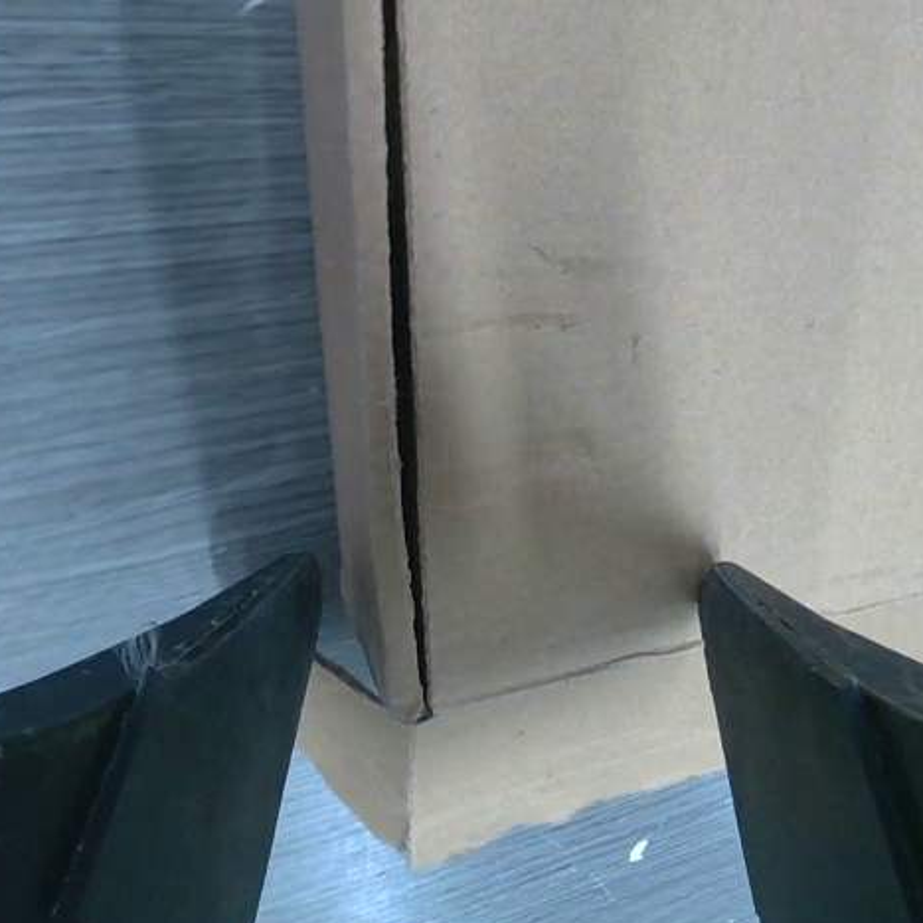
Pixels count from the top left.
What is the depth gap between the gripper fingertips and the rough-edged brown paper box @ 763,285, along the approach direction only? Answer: 31 millimeters.
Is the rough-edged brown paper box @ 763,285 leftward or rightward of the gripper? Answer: Right.
